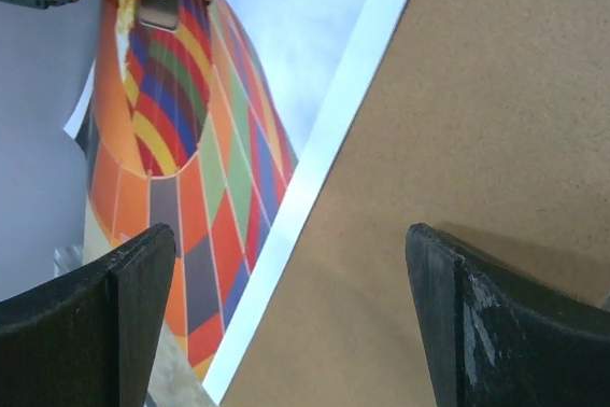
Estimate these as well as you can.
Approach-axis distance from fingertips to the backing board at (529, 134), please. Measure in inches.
0.3 in in the pointing direction.
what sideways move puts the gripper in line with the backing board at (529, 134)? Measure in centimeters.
Looks like 6.5 cm right.
